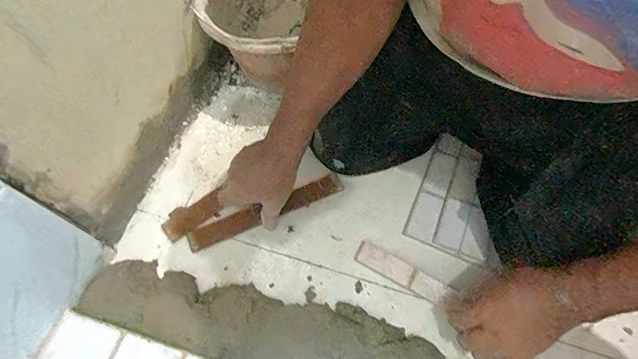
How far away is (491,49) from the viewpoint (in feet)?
1.150

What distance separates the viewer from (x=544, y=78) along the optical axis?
341 millimetres

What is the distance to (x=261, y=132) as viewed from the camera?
64.5cm

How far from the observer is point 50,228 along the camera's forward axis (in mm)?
420

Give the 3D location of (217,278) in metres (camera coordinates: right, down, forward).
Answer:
(-0.146, 0.142, 0.529)

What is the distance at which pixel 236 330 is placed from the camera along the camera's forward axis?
48.1 cm

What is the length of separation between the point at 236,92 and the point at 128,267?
352 millimetres

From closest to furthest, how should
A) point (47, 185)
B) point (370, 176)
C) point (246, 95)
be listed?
point (47, 185) → point (370, 176) → point (246, 95)

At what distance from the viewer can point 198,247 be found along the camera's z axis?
550 millimetres

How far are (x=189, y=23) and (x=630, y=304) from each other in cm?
68.5

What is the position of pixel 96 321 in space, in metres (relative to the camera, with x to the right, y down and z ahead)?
(-0.282, 0.180, 0.469)

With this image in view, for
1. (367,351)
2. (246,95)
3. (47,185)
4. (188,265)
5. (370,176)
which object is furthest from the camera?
(246,95)

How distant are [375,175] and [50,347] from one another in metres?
0.494

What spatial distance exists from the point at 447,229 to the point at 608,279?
0.215 meters

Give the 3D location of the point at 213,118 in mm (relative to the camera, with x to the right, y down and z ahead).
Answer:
(-189, -109, 661)

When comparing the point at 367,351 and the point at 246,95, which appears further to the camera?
the point at 246,95

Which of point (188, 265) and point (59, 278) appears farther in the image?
point (188, 265)

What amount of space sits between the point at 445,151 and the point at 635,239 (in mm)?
296

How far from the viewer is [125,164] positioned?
21.51 inches

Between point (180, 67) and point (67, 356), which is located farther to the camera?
point (180, 67)

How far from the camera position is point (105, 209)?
1.712ft

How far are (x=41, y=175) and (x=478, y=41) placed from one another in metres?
0.477

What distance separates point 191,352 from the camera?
0.459 m
